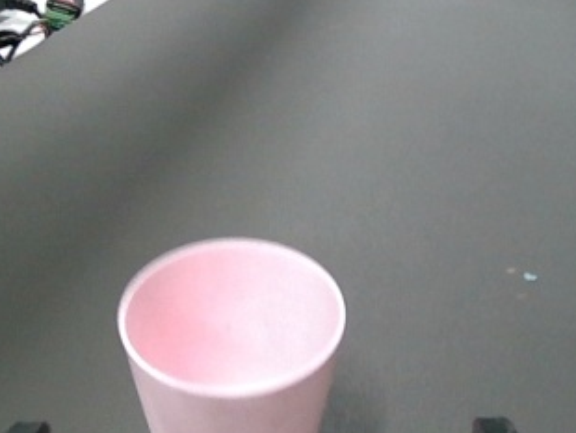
the surface at (54, 69) camera distance:
60.8 cm.
measured distance the surface at (54, 69) to the surface at (482, 262):
39.7 cm.
sensor-to-surface at (52, 210) distance:
43.3 cm.
the surface at (231, 0) ↔ the surface at (448, 140) distance:
36.1 cm.
Euclidean distance the surface at (207, 268) to the surface at (396, 21):
53.4 cm.
depth to the surface at (396, 21):
73.8 cm.
